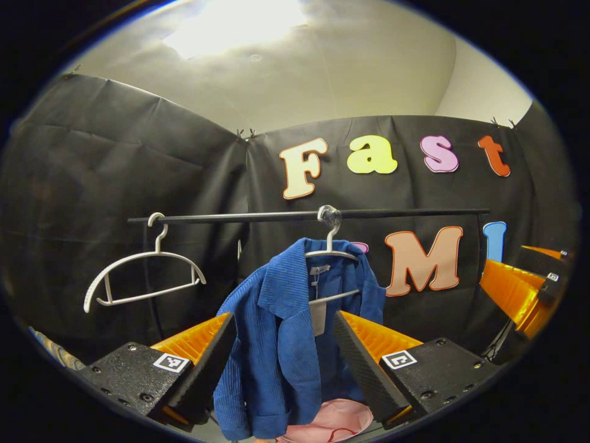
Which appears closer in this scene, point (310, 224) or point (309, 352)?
point (309, 352)

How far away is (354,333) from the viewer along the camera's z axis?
105 mm

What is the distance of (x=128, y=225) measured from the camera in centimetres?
44.8

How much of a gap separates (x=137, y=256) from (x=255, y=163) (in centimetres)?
91.3

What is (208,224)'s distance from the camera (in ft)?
2.59

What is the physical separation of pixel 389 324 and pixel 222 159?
116.6cm

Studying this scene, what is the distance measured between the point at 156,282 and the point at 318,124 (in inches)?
43.30

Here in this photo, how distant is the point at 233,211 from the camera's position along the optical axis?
0.94 meters

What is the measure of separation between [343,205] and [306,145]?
0.41 metres

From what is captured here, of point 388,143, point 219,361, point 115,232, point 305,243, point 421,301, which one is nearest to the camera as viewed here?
point 219,361

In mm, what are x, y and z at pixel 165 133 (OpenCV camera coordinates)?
(-519, -410, 593)

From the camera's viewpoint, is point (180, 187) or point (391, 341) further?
point (180, 187)

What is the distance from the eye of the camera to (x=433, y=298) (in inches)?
23.01

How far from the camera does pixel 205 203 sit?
78.7 centimetres

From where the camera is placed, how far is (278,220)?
13.24 inches

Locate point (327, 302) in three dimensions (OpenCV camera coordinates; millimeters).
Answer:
(62, 167, 329)

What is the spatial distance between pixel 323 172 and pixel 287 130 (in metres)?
0.41

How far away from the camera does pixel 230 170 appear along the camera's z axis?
0.96m

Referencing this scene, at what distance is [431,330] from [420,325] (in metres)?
0.08

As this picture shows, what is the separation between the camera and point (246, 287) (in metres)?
0.22

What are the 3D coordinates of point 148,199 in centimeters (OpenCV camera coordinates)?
(-49.7, -8.8, 53.0)

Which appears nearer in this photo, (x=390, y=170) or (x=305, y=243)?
(x=305, y=243)

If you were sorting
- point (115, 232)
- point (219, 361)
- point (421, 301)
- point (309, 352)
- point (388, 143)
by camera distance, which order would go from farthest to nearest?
point (388, 143), point (421, 301), point (115, 232), point (309, 352), point (219, 361)
